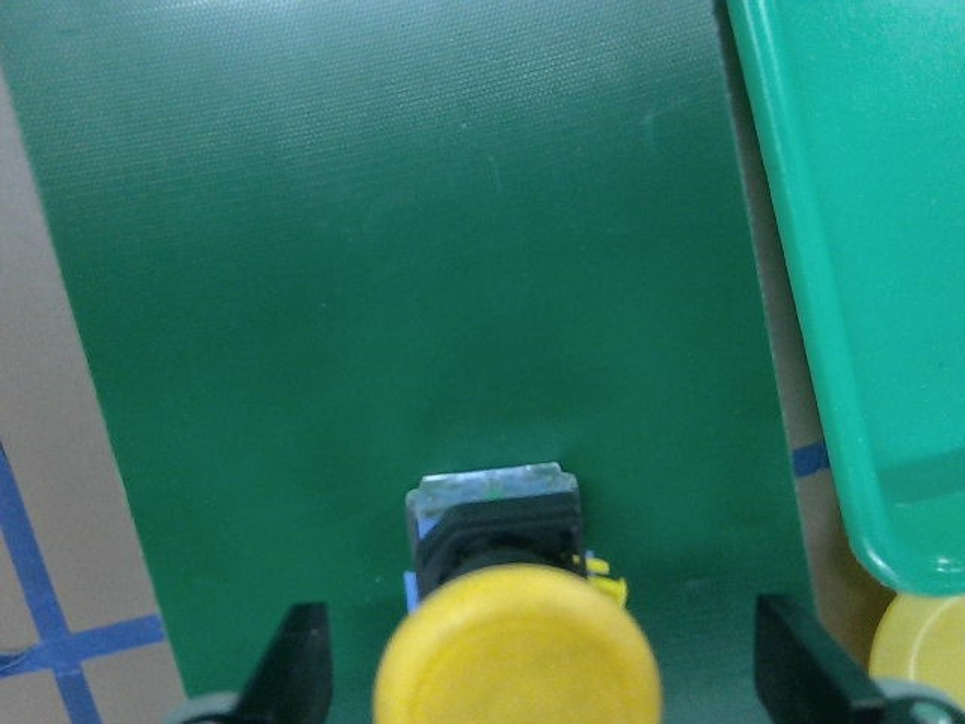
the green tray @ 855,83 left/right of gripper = right
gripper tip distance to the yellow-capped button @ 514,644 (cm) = 4.6
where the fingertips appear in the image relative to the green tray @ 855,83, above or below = below
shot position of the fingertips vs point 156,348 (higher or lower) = lower
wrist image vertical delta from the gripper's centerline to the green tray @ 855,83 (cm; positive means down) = -13.6
